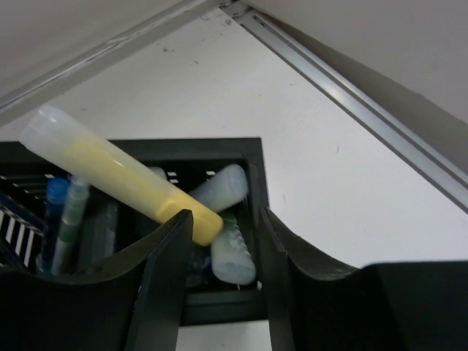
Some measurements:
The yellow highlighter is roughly 2.3cm across.
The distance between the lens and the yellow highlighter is 13.0cm.
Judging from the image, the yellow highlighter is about 11.2cm long.
